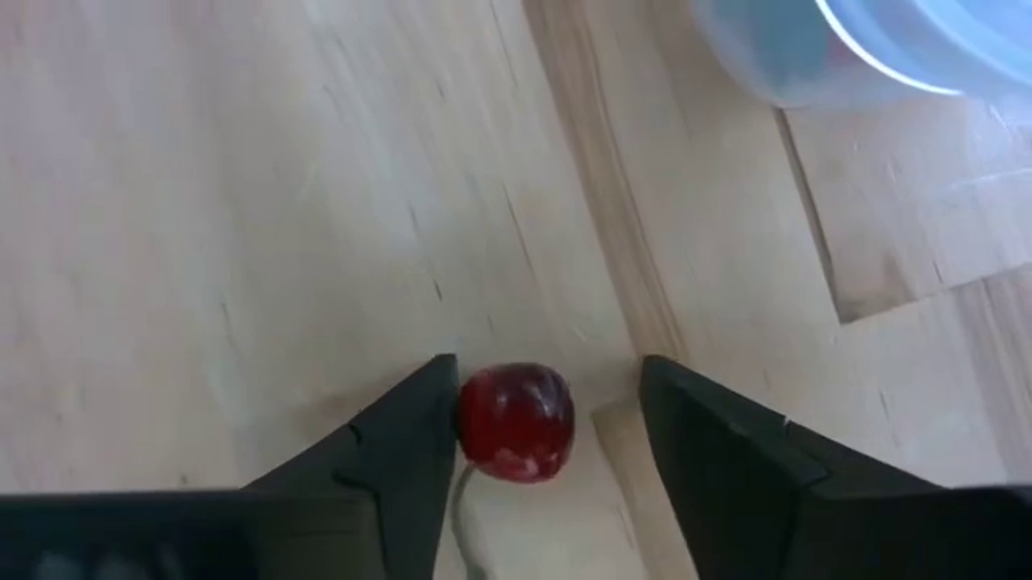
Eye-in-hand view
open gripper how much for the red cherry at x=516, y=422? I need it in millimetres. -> About 22 millimetres, judging by the image.
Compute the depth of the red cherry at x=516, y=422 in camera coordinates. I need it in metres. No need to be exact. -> It's roughly 0.10 metres from the lens.
